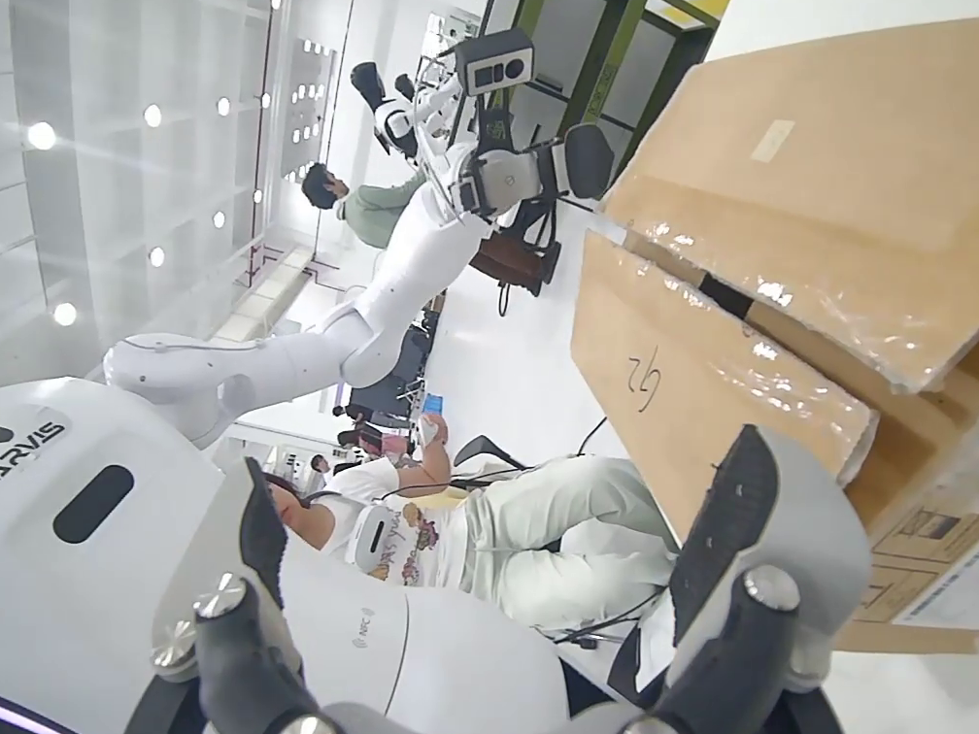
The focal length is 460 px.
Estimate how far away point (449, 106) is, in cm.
44.6
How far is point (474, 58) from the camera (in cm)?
39.3
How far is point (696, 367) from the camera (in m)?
0.23
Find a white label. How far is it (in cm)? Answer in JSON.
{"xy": [783, 127], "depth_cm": 20.9}
